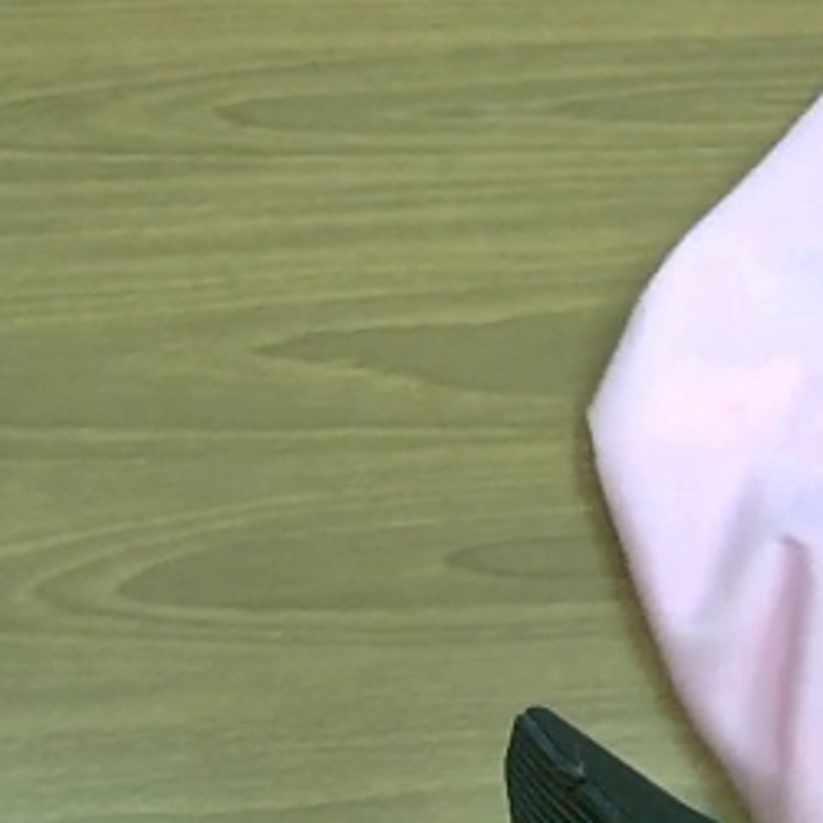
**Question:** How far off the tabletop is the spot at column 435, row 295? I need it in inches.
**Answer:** Approximately 0.0 inches

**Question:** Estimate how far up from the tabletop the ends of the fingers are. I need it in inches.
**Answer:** Approximately 7.8 inches

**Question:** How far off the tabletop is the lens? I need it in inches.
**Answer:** Approximately 13.5 inches

